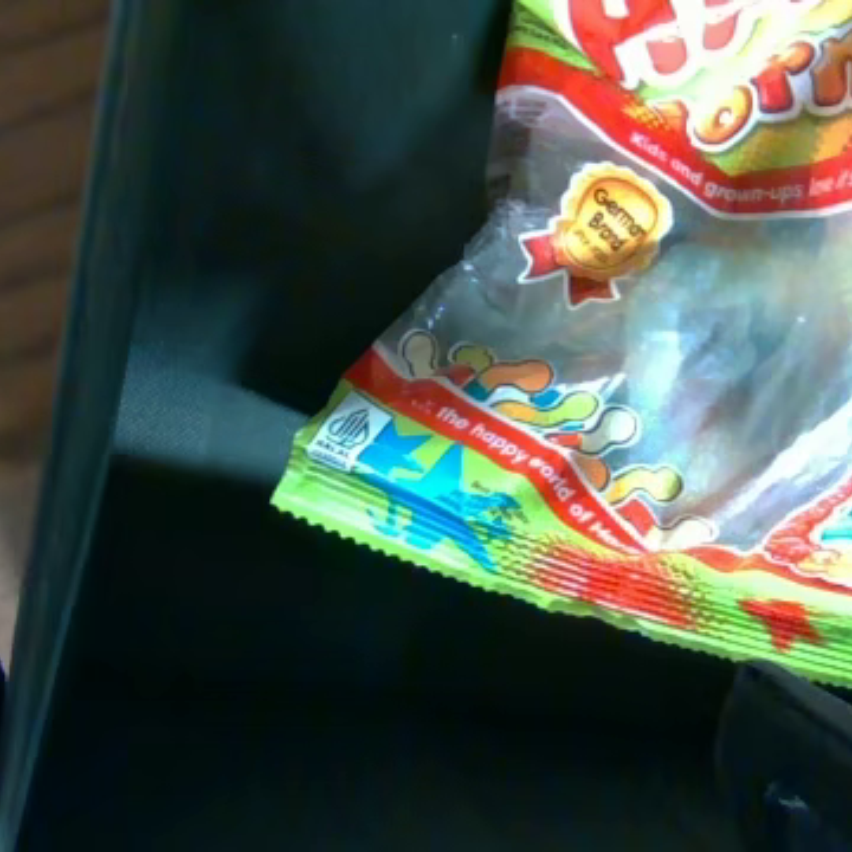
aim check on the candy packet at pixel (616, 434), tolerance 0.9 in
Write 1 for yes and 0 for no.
0

